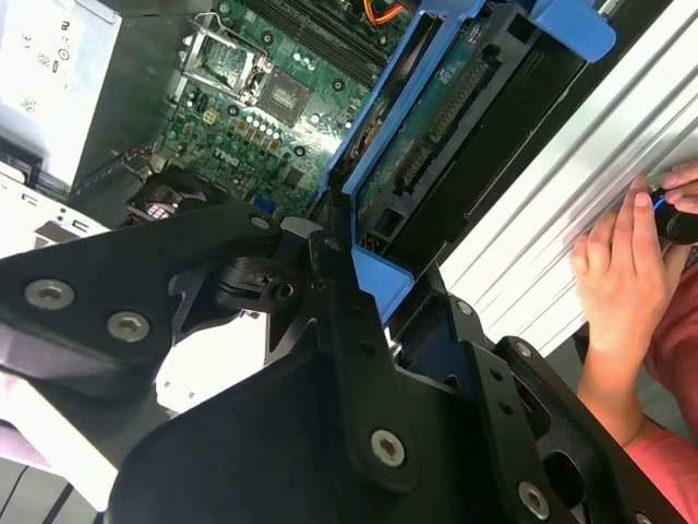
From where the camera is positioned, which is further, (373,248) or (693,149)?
(693,149)

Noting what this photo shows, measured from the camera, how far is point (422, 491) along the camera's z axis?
0.065 meters

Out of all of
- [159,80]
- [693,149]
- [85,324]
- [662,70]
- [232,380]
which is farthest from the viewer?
[232,380]

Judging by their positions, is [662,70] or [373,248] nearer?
[373,248]

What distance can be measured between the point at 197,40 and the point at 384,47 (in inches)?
6.35

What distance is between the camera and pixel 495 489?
0.067 meters

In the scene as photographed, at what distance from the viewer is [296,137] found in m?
0.430

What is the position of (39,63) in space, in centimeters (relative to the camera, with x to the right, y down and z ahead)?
(-19.7, -12.6, 27.5)

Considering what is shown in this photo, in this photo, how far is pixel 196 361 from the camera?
0.621m

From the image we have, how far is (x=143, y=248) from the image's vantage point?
0.082m

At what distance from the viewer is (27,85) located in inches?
11.10

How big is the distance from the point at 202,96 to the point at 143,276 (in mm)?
387

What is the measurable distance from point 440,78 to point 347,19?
0.291 metres

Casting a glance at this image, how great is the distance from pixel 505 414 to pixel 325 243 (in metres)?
0.059

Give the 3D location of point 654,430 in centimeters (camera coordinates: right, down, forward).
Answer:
(43.4, 24.0, 60.2)

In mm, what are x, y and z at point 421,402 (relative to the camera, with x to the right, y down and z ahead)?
(14, 27, 83)

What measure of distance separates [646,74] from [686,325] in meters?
0.430

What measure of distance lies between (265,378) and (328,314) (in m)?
0.017

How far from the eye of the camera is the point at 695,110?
0.414 meters

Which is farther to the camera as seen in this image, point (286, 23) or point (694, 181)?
point (694, 181)

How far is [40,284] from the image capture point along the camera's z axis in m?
0.065

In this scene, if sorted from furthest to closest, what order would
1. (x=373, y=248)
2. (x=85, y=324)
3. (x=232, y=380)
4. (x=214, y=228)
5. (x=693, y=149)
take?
(x=232, y=380) → (x=693, y=149) → (x=373, y=248) → (x=214, y=228) → (x=85, y=324)

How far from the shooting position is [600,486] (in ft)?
0.281
